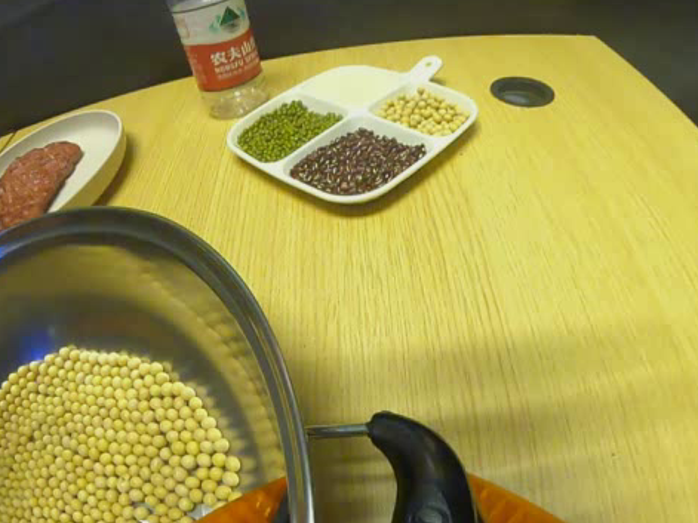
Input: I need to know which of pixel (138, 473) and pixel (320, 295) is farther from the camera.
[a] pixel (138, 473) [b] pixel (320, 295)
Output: b
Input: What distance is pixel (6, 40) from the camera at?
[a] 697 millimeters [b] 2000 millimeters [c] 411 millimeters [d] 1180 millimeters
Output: c
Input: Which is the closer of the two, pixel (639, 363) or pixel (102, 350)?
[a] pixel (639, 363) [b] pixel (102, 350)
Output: a
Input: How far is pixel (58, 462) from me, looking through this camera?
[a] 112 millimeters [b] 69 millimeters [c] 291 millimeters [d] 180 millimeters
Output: d
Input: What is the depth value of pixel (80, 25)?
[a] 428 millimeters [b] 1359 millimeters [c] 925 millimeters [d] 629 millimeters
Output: a
